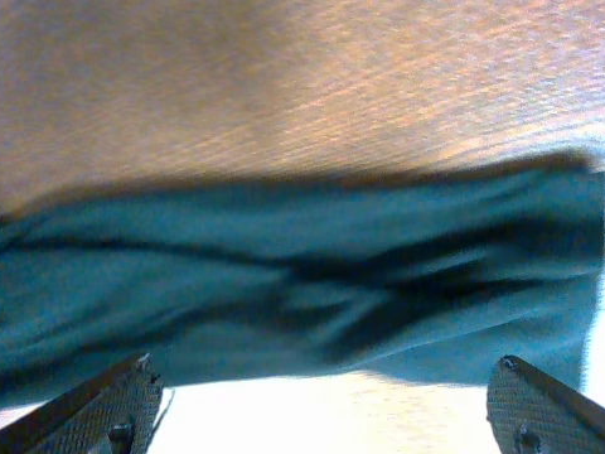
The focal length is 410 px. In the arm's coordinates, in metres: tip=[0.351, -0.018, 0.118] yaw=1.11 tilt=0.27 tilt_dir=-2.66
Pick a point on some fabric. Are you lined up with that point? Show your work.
Fabric: at (255, 281)
Going straight down, the gripper lands at: (378, 230)
Error right in the picture ~ -0.069 m
Error up in the picture ~ -0.036 m
Picture right, in the arm's axes = (cos(yaw), sin(yaw)) = (cos(1.11), sin(1.11)) = (0.445, 0.896)
Picture up, in the arm's axes = (-sin(yaw), cos(yaw)) = (-0.896, 0.445)
Move = error right * picture right + error up * picture up = -0.069 * (0.445, 0.896) + (-0.036) * (-0.896, 0.445) = (0.002, -0.078) m
New position = tip + move = (0.351, -0.018) + (0.002, -0.078) = (0.353, -0.096) m
Distance to move = sqrt(0.002**2 + (-0.078)**2) = 0.078 m
Lined up (within 0.02 m)? 0.078 >= 0.02, so no
